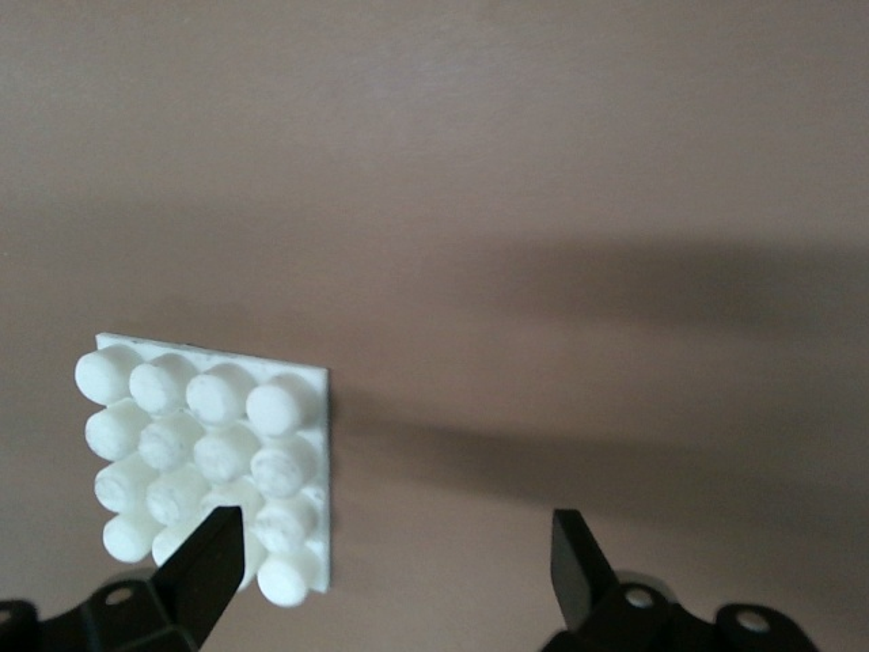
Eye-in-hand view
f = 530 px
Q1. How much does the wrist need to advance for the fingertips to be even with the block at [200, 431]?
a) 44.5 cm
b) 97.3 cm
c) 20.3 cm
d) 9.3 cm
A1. d)

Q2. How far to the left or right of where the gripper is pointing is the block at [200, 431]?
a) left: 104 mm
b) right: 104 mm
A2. a)

